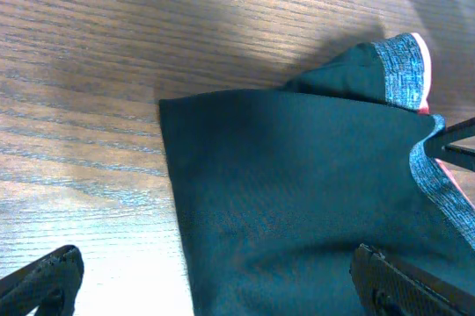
claw tip to the garment at x=307, y=179 distance - 14.3 cm
